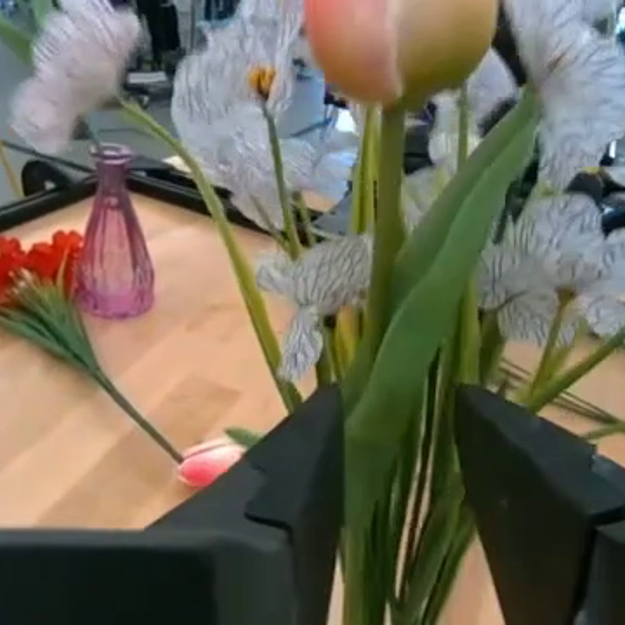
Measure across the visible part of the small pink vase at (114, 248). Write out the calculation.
Real size ≈ 15.3 cm
Endpoints: (114, 144), (114, 318)
Apparent size = 318 - 144 = 174 px
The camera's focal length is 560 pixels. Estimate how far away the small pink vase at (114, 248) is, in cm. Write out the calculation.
Depth = focal length · real size / apparent size = 560 · 15.3 / 174 = 49.2 cm
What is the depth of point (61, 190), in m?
0.69
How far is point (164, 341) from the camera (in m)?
0.50
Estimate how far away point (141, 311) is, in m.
0.53
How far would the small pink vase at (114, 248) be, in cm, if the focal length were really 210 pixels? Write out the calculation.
Depth = focal length · real size / apparent size = 210 · 15.3 / 174 = 18.5 cm
